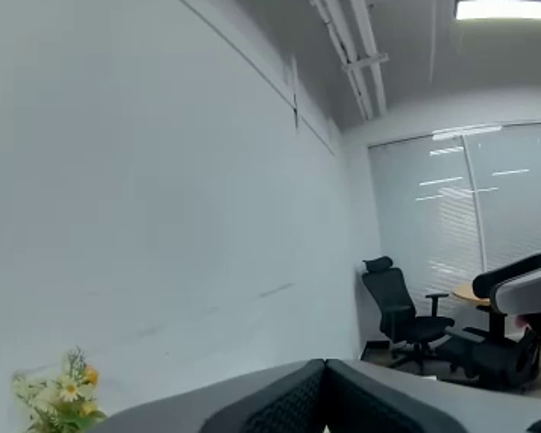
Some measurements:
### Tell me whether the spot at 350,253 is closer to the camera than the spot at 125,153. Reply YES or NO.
NO

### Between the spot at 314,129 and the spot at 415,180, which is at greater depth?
the spot at 415,180

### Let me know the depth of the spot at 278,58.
1.33 meters

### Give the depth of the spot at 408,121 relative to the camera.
2.07 meters

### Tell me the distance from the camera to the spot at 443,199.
1.80 meters

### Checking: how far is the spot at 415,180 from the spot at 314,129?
1.17 meters

